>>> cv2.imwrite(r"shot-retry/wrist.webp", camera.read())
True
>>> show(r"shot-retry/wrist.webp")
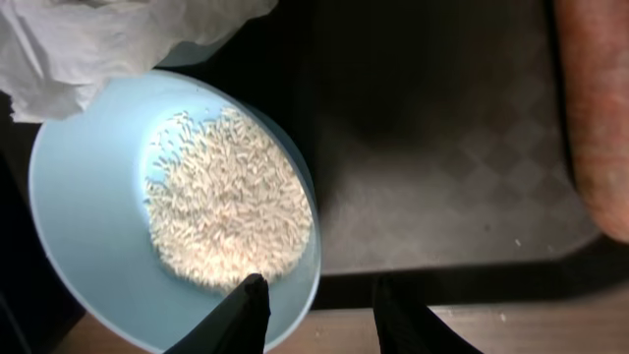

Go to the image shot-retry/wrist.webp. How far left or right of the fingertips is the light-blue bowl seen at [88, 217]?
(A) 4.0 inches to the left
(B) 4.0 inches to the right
A
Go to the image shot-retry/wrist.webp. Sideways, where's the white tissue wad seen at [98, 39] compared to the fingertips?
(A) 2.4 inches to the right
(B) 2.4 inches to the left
B
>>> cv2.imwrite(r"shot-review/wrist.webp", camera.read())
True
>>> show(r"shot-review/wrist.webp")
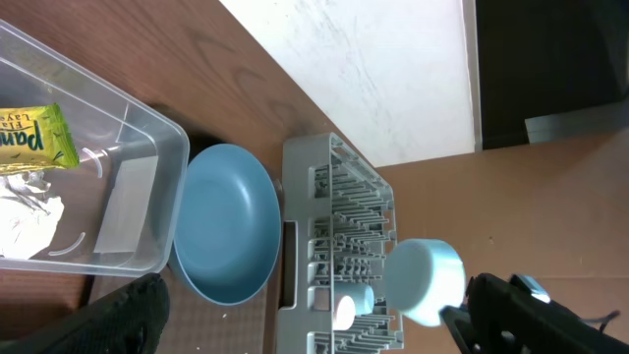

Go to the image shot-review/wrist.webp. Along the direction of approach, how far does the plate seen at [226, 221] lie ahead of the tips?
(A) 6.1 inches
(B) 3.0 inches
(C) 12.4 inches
C
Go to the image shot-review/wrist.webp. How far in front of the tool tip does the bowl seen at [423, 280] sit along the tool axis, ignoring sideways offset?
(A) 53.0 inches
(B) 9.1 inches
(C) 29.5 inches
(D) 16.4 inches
B
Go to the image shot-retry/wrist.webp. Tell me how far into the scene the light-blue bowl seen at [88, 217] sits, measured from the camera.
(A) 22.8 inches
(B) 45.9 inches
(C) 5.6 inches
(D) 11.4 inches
C
